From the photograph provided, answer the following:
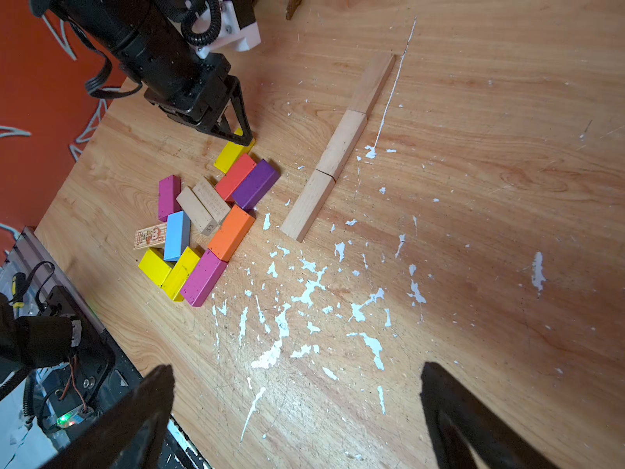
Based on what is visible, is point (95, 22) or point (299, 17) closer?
point (95, 22)

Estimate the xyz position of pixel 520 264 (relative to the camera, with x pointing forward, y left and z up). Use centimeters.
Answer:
(22.4, -16.8, -2.2)

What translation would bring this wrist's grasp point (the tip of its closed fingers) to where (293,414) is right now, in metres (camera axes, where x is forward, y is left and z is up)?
(0.154, 0.014, -0.109)

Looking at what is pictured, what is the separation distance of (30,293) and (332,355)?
537mm

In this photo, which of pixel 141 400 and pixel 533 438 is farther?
pixel 533 438

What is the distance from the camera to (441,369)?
90 millimetres

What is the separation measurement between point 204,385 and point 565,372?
0.318 m

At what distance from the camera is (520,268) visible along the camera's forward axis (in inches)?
8.77

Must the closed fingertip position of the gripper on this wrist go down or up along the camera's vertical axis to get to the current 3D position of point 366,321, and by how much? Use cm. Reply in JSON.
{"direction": "down", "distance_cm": 2.7}

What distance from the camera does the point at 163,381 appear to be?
8.7 cm

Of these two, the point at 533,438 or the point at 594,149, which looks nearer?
the point at 533,438

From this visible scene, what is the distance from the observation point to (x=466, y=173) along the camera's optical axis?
255 millimetres

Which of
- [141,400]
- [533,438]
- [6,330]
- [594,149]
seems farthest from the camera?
[6,330]

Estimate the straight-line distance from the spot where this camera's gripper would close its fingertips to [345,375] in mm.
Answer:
167

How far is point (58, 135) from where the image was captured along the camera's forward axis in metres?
0.492

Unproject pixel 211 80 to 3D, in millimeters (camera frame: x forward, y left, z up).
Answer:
(268, 107, 152)

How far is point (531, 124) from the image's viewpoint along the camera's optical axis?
24.8cm

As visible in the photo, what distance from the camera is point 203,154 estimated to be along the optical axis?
0.384 metres

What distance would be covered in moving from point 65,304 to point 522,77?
2.120ft

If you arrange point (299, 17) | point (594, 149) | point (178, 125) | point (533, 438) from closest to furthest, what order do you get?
point (533, 438) → point (594, 149) → point (299, 17) → point (178, 125)

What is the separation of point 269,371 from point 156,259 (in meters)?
0.206

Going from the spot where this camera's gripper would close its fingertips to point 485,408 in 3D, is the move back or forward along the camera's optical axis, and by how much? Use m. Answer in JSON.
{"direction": "back", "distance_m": 0.022}

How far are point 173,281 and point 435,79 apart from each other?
0.377 metres

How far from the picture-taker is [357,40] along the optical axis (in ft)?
1.118

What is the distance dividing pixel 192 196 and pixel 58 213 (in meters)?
0.350

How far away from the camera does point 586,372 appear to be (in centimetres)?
19.6

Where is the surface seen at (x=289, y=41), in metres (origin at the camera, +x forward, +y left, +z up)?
(0.385, 0.036, 0.269)
